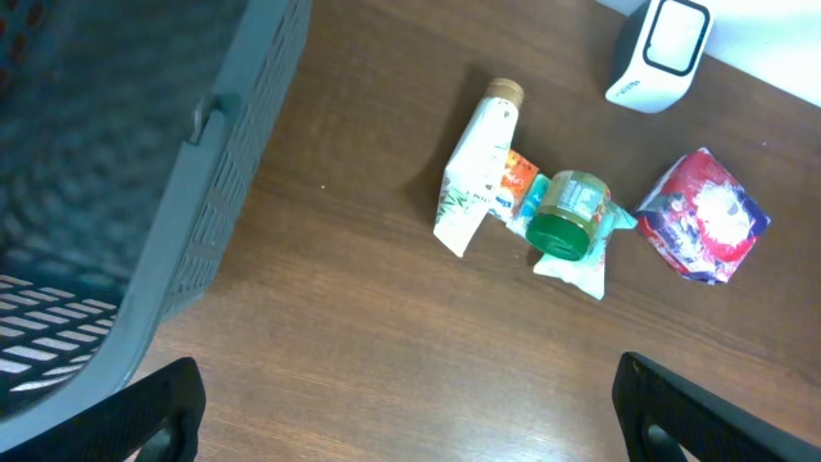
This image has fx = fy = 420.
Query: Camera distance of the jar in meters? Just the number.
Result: 0.435
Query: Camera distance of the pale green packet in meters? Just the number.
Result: 0.482
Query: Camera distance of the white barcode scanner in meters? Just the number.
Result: 0.506
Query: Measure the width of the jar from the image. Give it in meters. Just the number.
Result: 0.066
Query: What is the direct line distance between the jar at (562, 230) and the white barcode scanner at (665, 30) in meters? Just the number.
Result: 0.299
